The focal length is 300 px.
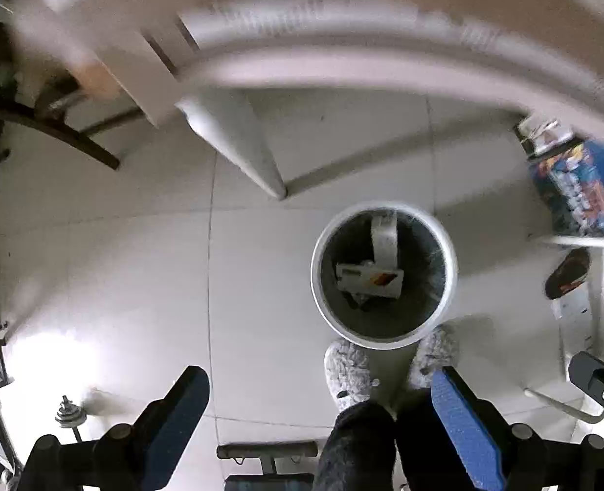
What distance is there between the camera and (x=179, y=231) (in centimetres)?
80.5

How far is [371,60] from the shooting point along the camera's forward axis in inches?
5.57

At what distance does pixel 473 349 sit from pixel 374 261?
0.42 meters

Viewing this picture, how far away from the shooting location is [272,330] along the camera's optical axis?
0.76m

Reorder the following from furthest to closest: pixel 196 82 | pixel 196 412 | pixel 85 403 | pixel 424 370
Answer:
1. pixel 85 403
2. pixel 424 370
3. pixel 196 82
4. pixel 196 412

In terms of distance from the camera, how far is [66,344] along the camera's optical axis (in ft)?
2.70

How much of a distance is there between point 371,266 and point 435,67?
51.8 cm

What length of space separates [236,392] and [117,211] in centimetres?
67.8

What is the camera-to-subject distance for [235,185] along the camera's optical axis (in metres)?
0.80

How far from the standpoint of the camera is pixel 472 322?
712mm

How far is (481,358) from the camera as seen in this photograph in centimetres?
70.1

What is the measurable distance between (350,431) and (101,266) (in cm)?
88.1

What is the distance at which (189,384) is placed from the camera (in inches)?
3.75

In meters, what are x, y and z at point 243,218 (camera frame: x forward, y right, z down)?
(0.788, -0.155, -0.073)

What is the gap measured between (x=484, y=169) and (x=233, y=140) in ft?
2.39

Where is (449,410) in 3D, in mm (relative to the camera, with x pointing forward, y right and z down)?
(86, 53, 58)

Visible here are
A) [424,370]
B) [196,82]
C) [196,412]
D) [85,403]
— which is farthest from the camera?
[85,403]

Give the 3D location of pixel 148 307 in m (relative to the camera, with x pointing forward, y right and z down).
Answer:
(0.799, -0.460, 0.173)

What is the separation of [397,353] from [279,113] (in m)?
0.74

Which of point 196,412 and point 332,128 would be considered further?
point 332,128

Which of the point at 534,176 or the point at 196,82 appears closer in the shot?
the point at 196,82

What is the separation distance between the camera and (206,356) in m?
0.77

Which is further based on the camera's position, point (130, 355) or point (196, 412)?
point (130, 355)
